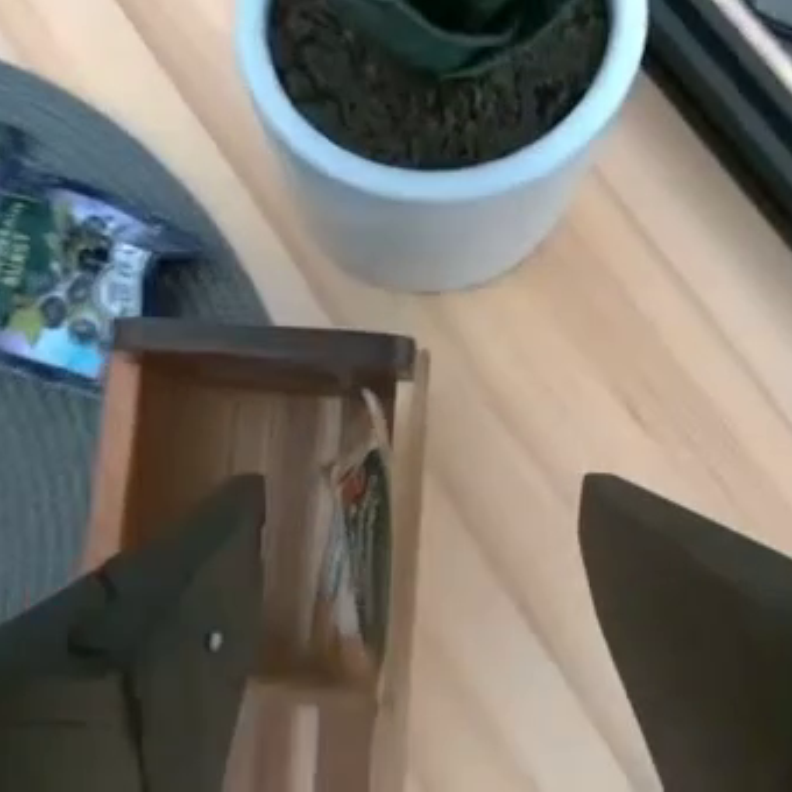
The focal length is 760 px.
- remaining gripper advance to the white pot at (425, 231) (centimetres): 9.5
